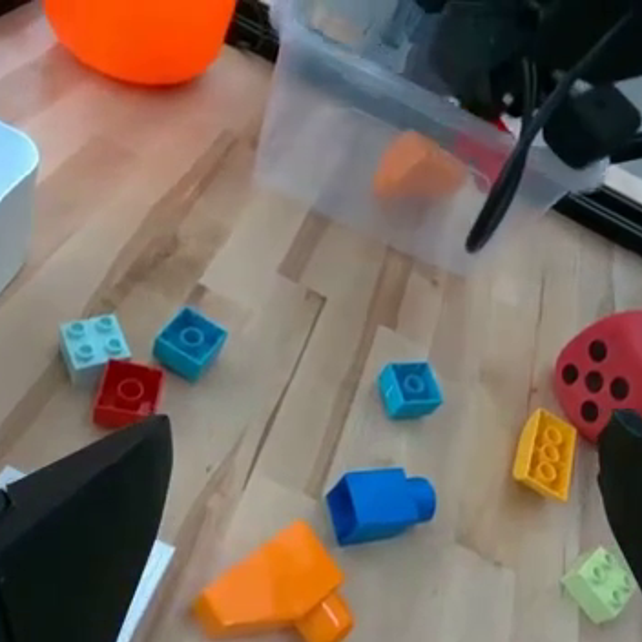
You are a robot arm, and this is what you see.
What length does the blue brick at (382, 500) have?
[A] 2 centimetres [B] 10 centimetres [C] 6 centimetres [D] 4 centimetres

C

Can you estimate how wide the blue brick at (382, 500) actually is?
[A] 7 centimetres [B] 4 centimetres [C] 12 centimetres

B

The blue brick at (382, 500) from the pink-red die at (633, 365), distance?
[A] 21 centimetres [B] 33 centimetres

A

Can you tell me whether the blue brick at (382, 500) or the pink-red die at (633, 365) is closer to the camera?
[A] the blue brick [B] the pink-red die

A

